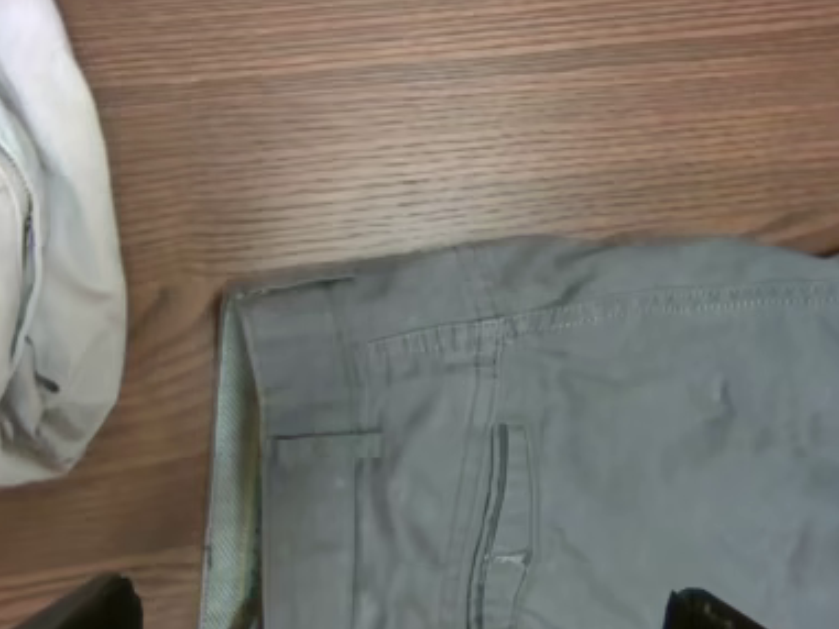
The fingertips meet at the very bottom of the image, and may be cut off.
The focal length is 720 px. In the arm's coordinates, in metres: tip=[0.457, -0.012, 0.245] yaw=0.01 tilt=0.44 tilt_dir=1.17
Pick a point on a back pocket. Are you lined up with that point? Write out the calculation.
Back pocket: at (507, 522)
Going straight down, the gripper lands at: (306, 403)
Offset right in the image: about 0.102 m
Offset up in the image: about -0.062 m
Image right, in the arm's axes = (cos(yaw), sin(yaw)) = (cos(0.01), sin(0.01)) = (1.000, 0.010)
Image up, in the arm's axes = (-sin(yaw), cos(yaw)) = (-0.010, 1.000)
Move = offset right * image right + offset up * image up = 0.102 * (1.000, 0.010) + (-0.062) * (-0.010, 1.000) = (0.103, -0.061) m
Goal = tip + move = (0.457, -0.012) + (0.103, -0.061) = (0.560, -0.073) m
Distance to move = sqrt(0.103^2 + (-0.061)^2) = 0.120 m
Lined up (within 0.02 m)? 0.120 >= 0.02, so no
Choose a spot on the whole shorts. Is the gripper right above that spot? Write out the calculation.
Whole shorts: at (558, 427)
Going straight down, the gripper lands at: (306, 403)
Offset right in the image: about 0.128 m
Offset up in the image: about -0.014 m
Image right, in the arm's axes = (cos(yaw), sin(yaw)) = (cos(0.01), sin(0.01)) = (1.000, 0.010)
Image up, in the arm's axes = (-sin(yaw), cos(yaw)) = (-0.010, 1.000)
Move = offset right * image right + offset up * image up = 0.128 * (1.000, 0.010) + (-0.014) * (-0.010, 1.000) = (0.128, -0.013) m
Goal = tip + move = (0.457, -0.012) + (0.128, -0.013) = (0.585, -0.025) m
Distance to move = sqrt(0.128^2 + (-0.013)^2) = 0.129 m
Lined up (within 0.02 m)? 0.129 >= 0.02, so no
